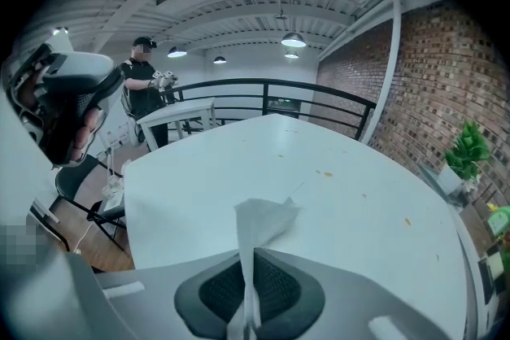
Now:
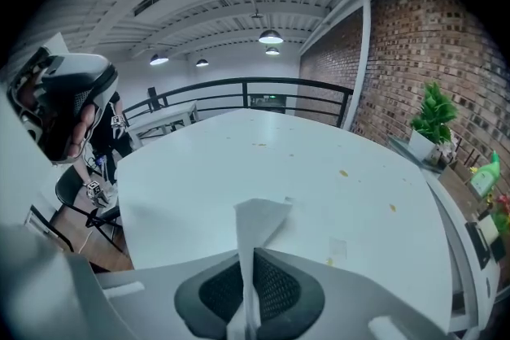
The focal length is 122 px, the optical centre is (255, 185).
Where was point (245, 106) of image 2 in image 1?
[263, 108]
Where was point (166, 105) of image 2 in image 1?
[181, 99]
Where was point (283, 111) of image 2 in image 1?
[297, 117]
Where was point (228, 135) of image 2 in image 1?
[279, 152]
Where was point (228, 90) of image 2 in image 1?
[246, 90]
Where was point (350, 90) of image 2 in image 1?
[373, 104]
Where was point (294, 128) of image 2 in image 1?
[346, 152]
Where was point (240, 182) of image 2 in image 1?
[328, 242]
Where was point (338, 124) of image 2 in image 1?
[356, 137]
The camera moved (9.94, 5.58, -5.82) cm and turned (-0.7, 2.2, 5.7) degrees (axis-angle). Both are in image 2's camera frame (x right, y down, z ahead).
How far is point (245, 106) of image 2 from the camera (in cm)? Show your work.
In image 1: (263, 108)
Lens distortion: too large to triangulate
Depth by eye ≈ 156.4 cm
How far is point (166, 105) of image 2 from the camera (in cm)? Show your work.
In image 1: (181, 99)
Lens distortion: too large to triangulate
Depth by eye ≈ 163.1 cm
